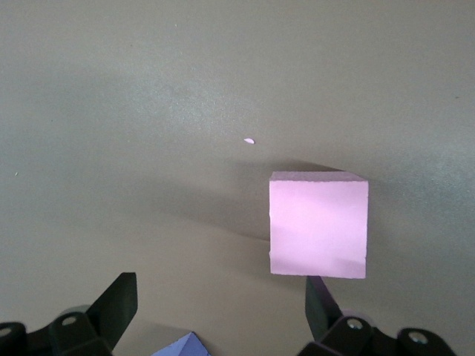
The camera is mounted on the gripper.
**For the pink block seen at x=319, y=208 to end up horizontally centred in the image, which way sideways does it need to move?
[a] right [b] left**
[b]

**Quick check: is the light blue block seen at x=188, y=345 left or right of the hand in the frame?
[a] right [b] left**
[b]

**Compared with the light blue block seen at x=188, y=345, is the pink block seen at x=319, y=208 closer to the camera or farther from it?
[a] closer [b] farther**
[a]

**Should the gripper move up or down in the image if it needs to get closer to the pink block seen at x=319, y=208?
[a] down [b] up**
[b]

